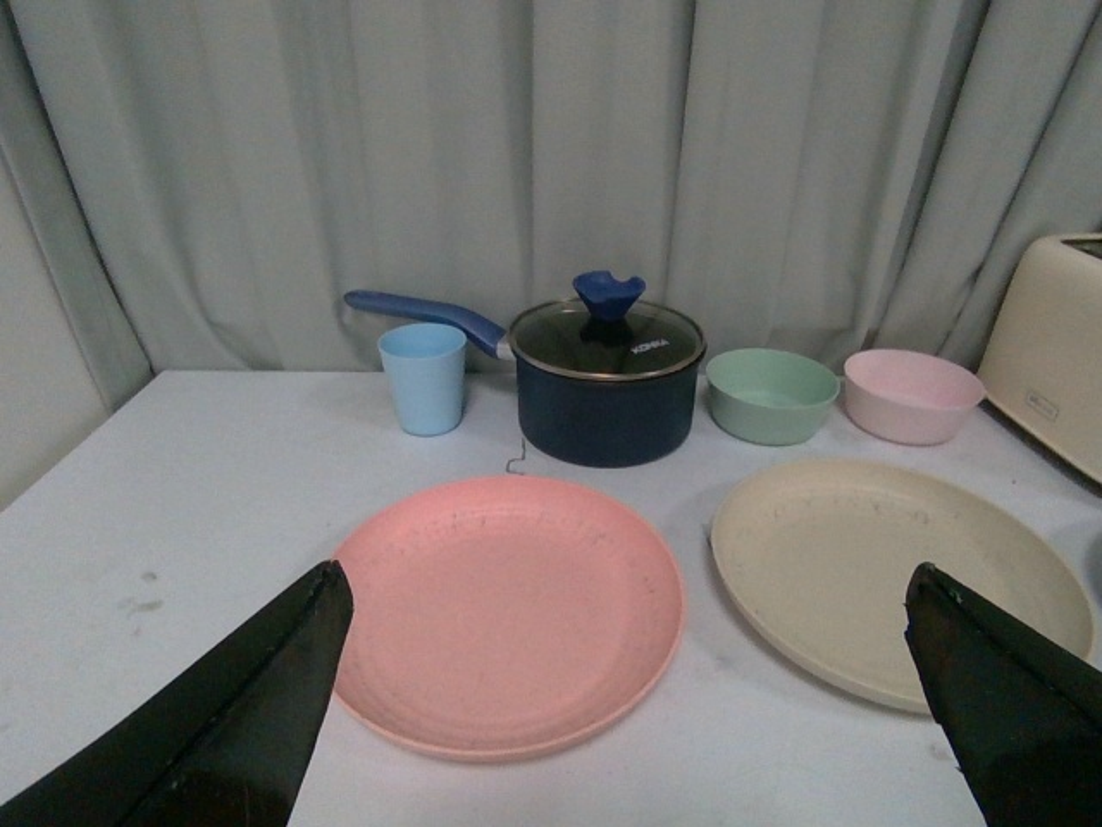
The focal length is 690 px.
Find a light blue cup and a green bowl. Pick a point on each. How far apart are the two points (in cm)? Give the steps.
Light blue cup: pixel (422, 354), depth ≈ 63.1 cm
Green bowl: pixel (794, 388), depth ≈ 66.3 cm
Difference in the image plane ≈ 35.4 cm
Depth difference = 66.3 - 63.1 = 3.2 cm
Total distance = sqrt(difference in the image plane^2 + depth difference^2) = sqrt(35.4^2 + 3.2^2) = 35.5 cm
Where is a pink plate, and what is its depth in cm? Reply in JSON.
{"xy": [519, 619], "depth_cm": 43.2}
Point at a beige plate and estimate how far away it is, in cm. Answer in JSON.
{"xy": [820, 541], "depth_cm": 49.2}
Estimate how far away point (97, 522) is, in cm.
51.6
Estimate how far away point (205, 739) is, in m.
0.066
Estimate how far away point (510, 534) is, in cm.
50.1
